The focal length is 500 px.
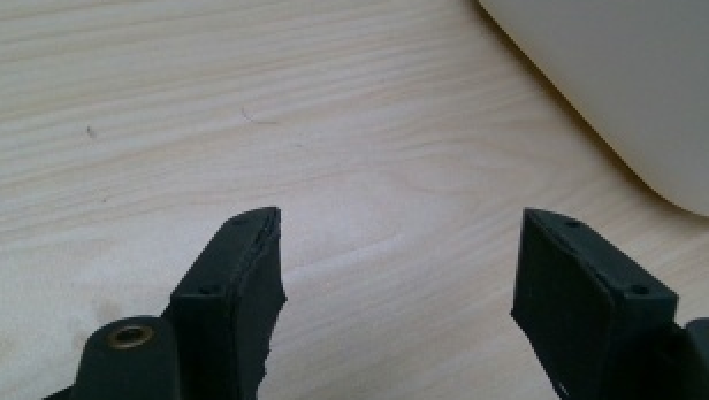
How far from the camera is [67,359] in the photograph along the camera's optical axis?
0.129 metres

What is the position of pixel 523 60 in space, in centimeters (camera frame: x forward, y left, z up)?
(21.5, -7.2, 5.9)

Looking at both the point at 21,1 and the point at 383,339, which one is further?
the point at 21,1

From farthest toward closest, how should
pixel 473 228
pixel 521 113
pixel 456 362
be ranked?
1. pixel 521 113
2. pixel 473 228
3. pixel 456 362

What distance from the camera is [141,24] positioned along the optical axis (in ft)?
0.664

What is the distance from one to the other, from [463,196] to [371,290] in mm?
49

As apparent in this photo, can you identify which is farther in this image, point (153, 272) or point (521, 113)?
point (521, 113)

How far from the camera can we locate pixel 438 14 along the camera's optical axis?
226mm

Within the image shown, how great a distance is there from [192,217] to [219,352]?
0.091 m

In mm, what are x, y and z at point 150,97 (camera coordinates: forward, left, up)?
(182, 73, 37)

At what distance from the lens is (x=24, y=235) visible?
0.147 metres

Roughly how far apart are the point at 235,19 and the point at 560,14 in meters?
0.126

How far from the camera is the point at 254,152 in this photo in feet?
0.567

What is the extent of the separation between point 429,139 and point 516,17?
2.53 inches

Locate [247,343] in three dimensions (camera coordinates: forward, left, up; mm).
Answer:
(79, 17, -23)

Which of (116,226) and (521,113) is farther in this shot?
(521,113)

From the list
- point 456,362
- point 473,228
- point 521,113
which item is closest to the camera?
point 456,362

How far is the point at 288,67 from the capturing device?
19.8 cm

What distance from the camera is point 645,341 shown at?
7.0 cm

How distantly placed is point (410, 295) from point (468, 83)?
0.319 feet

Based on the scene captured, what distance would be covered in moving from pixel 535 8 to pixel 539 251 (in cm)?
13.3

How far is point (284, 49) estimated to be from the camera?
7.99 inches

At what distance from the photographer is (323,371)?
134 millimetres
